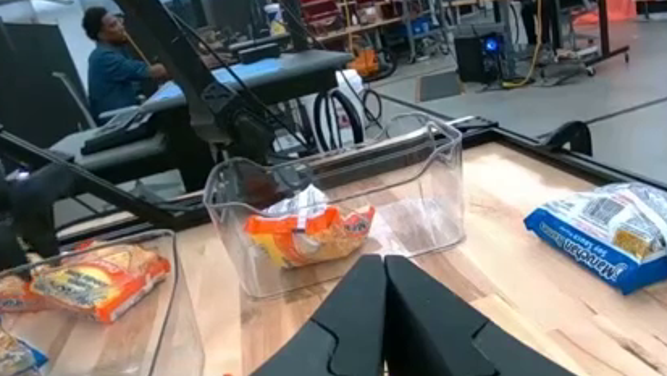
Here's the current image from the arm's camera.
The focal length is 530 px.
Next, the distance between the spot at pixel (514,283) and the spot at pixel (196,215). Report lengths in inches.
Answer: Roughly 18.9 in in a straight line.
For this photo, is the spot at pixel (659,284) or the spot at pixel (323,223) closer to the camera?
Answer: The spot at pixel (659,284) is nearer the lens.
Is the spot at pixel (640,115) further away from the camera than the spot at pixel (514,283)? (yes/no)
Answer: Yes.
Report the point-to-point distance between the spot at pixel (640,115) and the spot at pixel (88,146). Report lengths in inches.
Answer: Close to 143.4 in.
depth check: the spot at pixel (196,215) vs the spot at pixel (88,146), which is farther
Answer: The spot at pixel (88,146) is farther.
